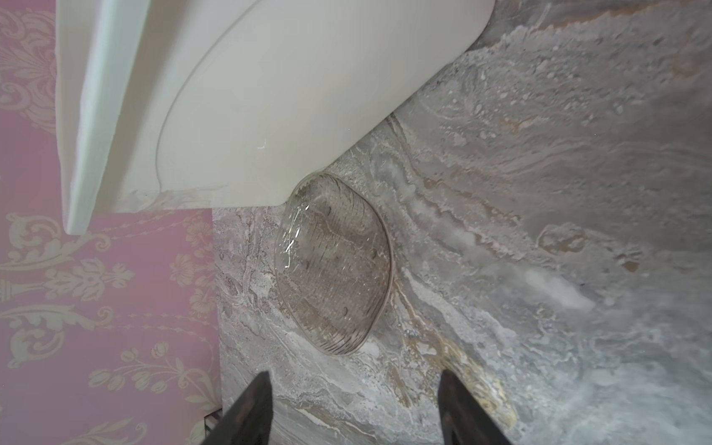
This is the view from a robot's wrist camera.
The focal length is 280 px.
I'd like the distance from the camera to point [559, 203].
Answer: 158 millimetres
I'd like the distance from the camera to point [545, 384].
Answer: 162 millimetres
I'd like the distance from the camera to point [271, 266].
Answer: 349 millimetres
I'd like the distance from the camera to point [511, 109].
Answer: 173 millimetres
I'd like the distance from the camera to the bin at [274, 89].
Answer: 156 millimetres
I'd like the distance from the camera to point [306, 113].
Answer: 186 millimetres
